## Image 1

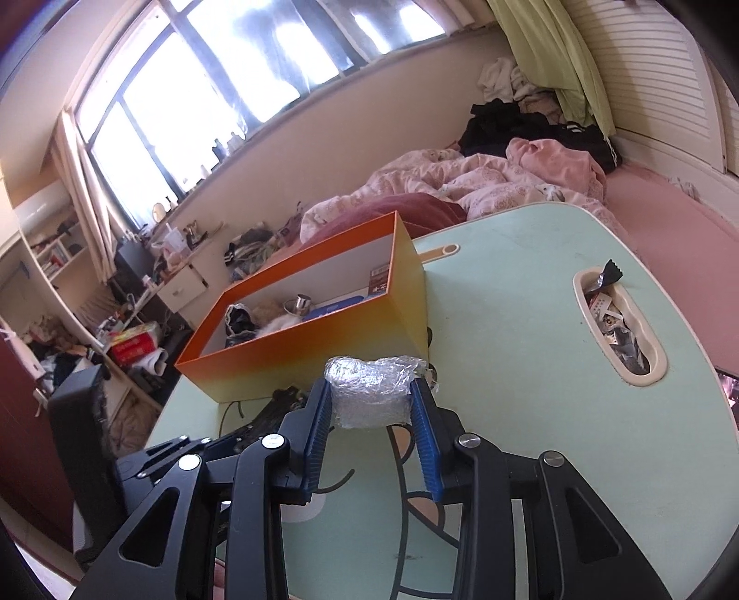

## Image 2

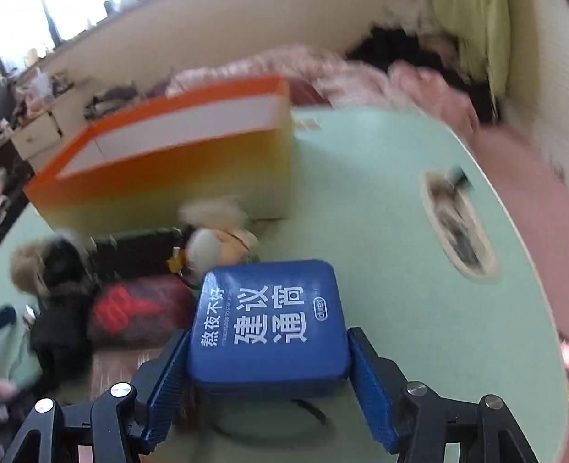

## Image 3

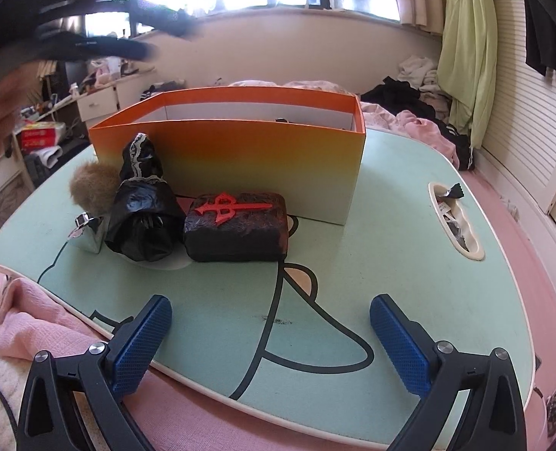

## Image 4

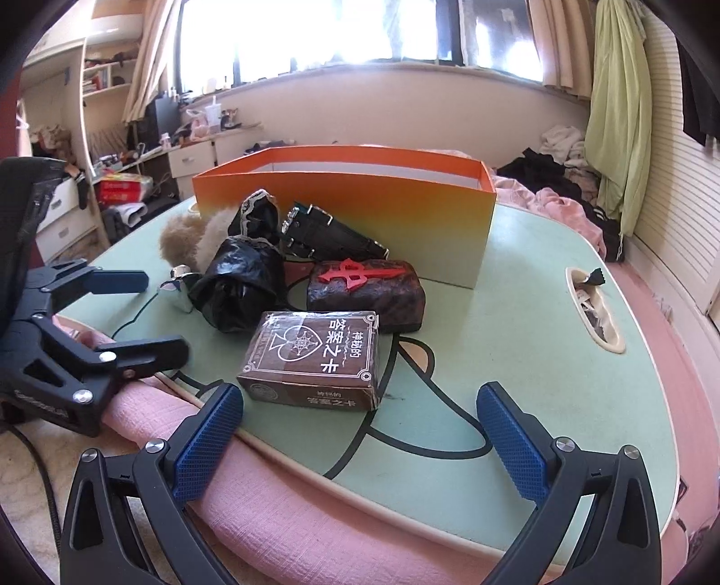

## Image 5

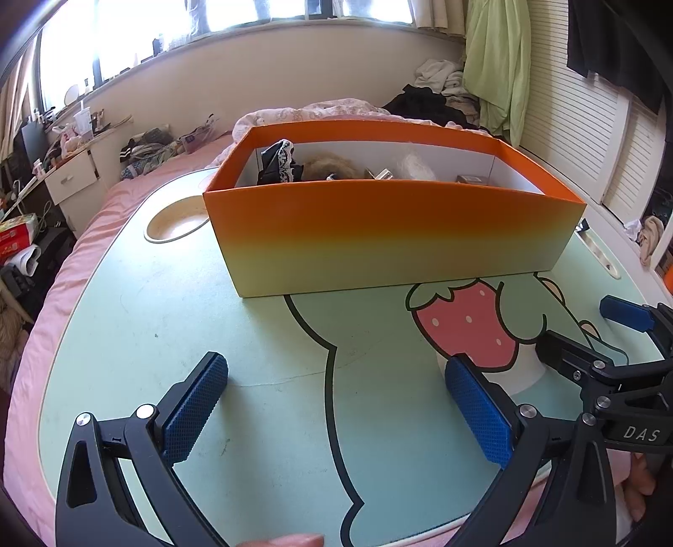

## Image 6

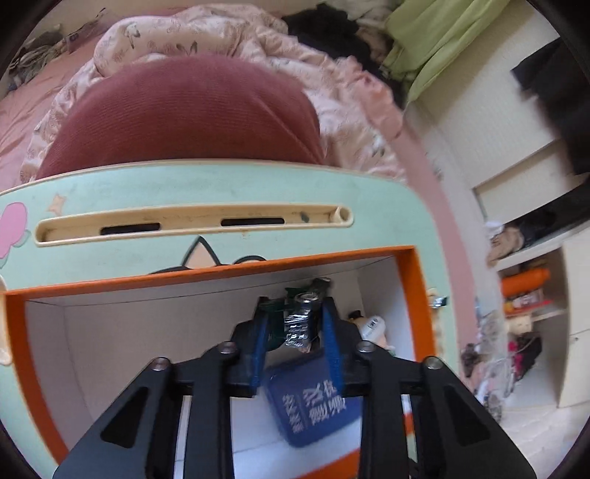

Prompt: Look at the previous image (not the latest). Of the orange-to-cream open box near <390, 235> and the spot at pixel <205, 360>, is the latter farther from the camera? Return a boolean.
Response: False

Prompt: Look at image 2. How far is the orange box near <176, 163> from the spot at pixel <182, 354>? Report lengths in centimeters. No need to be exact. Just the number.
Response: 15

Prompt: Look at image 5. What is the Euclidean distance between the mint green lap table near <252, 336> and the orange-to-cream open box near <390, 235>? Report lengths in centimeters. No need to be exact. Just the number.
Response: 9

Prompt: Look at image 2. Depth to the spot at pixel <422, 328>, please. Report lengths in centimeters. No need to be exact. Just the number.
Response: 16

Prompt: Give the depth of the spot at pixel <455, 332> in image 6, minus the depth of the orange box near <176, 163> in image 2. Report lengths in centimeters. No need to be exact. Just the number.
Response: 4

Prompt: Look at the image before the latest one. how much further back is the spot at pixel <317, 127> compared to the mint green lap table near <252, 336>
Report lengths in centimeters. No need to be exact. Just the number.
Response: 6

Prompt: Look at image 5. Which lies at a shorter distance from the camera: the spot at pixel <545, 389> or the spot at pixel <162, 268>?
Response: spot at pixel <545, 389>

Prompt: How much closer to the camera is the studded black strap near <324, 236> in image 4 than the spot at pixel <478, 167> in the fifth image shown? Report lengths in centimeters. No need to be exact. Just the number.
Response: 5

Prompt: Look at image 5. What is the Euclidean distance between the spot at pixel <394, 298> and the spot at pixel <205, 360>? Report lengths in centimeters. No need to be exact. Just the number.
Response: 11

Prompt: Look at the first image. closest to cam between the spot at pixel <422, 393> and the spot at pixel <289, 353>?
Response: spot at pixel <422, 393>

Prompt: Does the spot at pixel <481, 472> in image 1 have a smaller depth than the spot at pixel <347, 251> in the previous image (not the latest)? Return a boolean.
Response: True

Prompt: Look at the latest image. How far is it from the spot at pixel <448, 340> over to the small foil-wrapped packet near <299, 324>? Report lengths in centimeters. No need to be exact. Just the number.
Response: 26

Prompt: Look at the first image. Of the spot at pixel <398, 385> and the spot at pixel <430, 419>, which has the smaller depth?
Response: spot at pixel <430, 419>

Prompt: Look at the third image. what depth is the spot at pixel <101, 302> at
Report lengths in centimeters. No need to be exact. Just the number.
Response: 13

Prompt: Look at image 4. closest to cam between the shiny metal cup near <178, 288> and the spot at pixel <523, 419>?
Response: spot at pixel <523, 419>

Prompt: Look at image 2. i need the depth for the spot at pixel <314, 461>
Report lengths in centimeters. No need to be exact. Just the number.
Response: 11

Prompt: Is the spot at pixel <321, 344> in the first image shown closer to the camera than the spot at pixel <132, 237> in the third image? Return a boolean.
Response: False

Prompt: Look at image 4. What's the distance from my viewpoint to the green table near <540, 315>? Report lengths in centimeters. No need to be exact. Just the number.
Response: 17

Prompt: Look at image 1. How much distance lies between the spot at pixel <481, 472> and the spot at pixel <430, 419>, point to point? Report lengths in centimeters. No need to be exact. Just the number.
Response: 3

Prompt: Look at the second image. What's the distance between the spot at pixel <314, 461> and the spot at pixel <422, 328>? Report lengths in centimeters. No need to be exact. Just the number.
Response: 11

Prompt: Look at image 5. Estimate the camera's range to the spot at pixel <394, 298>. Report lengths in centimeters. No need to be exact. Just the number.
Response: 16

